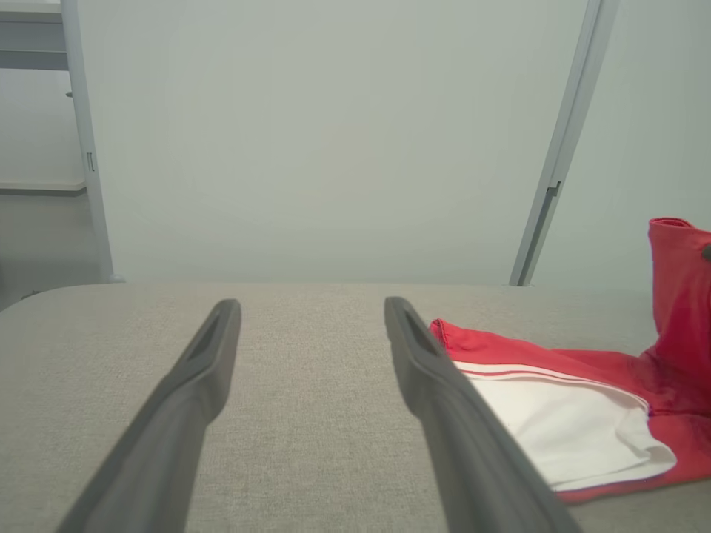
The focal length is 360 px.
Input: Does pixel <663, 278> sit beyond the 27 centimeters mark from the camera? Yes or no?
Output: yes
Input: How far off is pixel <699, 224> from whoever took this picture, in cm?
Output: 100.4 centimeters or so.
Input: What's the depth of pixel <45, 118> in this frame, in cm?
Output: It's roughly 216.7 centimeters from the lens.
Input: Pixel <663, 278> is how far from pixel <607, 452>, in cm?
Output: Close to 18.6 centimeters.
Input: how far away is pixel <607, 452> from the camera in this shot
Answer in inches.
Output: About 10.5 inches.
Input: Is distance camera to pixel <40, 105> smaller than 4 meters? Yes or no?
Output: yes
